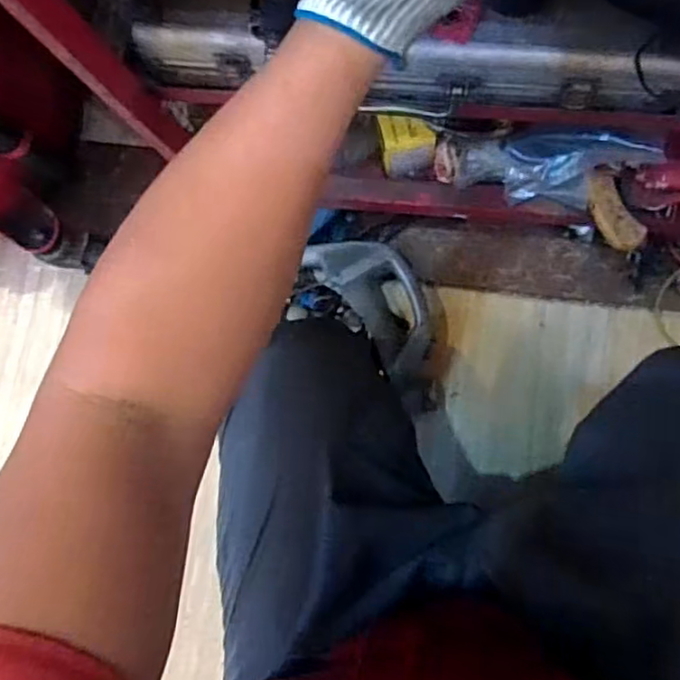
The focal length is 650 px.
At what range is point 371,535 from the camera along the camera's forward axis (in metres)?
0.546

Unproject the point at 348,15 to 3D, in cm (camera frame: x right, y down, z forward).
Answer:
(0.4, -15.5, 29.8)

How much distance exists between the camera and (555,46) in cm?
48.8

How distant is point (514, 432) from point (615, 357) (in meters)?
0.170

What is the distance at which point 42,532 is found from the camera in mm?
275

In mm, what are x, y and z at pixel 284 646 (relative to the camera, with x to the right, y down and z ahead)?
(-43, 241, 542)

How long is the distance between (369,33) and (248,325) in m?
0.154

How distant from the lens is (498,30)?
19.43 inches

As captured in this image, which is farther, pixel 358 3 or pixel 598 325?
pixel 598 325

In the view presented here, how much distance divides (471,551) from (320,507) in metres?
0.129

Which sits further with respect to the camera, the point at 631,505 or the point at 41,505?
the point at 631,505

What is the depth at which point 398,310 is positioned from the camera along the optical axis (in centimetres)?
89.6

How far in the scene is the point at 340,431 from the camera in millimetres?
568

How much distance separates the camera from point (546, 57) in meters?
0.484

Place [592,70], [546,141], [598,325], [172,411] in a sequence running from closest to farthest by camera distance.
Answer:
[172,411] < [592,70] < [546,141] < [598,325]

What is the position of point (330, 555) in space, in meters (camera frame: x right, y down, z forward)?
(-0.007, 0.171, 0.540)

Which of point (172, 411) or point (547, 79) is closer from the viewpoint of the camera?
point (172, 411)

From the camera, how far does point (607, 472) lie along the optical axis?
0.565 m

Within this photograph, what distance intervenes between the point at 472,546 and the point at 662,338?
18.62 inches

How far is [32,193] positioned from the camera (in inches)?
32.38

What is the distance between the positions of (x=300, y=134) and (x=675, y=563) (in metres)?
0.459

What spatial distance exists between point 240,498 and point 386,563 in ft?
0.446

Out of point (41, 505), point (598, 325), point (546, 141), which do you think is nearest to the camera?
point (41, 505)
